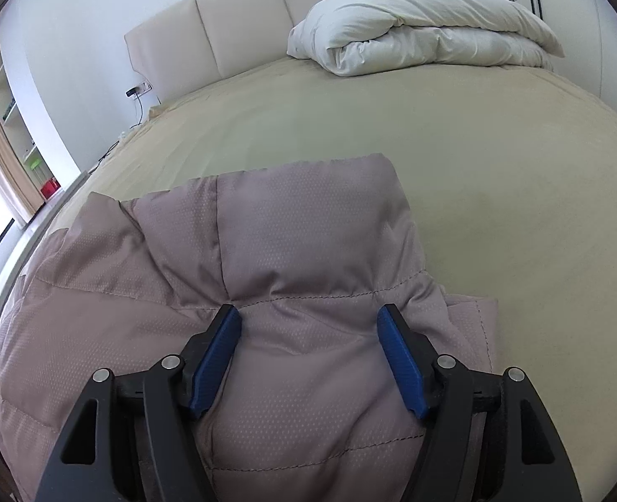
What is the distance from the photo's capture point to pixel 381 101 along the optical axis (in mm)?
352

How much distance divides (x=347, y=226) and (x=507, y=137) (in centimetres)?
26.0

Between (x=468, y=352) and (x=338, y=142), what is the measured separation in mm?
263

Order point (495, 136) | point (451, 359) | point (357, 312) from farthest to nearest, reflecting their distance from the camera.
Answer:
point (495, 136)
point (357, 312)
point (451, 359)

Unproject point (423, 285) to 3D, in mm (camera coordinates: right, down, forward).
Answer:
(55, 16, 115)

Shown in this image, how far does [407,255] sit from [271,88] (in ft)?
2.220

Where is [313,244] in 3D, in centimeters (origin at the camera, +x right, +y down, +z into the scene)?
(0.2, -0.3, 12.1)

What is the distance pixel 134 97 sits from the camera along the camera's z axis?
1226mm

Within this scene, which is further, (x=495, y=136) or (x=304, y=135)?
(x=304, y=135)

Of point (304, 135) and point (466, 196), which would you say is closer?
point (466, 196)

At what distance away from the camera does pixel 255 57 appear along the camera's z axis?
1.050m

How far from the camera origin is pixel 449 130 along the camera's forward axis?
249mm

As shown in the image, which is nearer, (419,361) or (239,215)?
(419,361)

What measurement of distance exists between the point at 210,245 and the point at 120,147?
3.725 ft

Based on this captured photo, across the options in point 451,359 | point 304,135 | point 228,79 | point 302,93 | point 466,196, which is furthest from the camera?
point 228,79

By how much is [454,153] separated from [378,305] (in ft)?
0.646

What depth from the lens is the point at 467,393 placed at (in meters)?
0.057

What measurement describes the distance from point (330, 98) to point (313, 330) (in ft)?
1.438

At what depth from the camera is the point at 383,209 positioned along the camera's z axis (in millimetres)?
128

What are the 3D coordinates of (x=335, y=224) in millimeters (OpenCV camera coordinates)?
(13, -12, 122)

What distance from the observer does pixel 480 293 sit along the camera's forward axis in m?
0.125

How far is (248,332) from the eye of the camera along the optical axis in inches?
4.31

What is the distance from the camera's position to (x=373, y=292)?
0.117 metres
